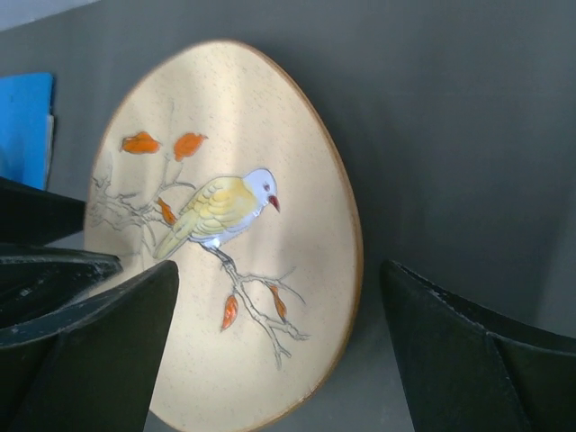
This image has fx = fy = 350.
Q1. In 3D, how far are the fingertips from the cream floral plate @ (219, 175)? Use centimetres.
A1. 7.4 cm, roughly.

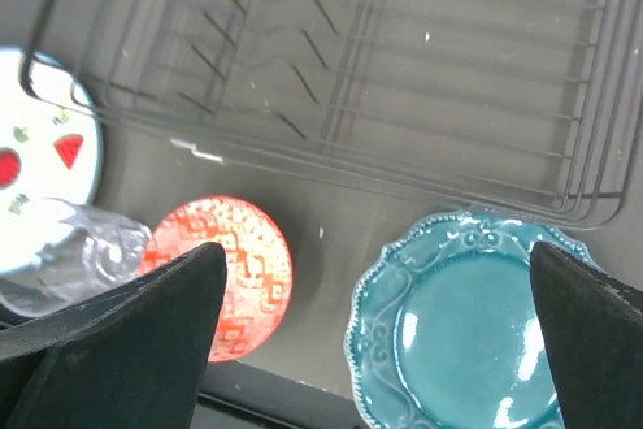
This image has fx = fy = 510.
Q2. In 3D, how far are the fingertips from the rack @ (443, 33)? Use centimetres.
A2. 31.9 cm, roughly.

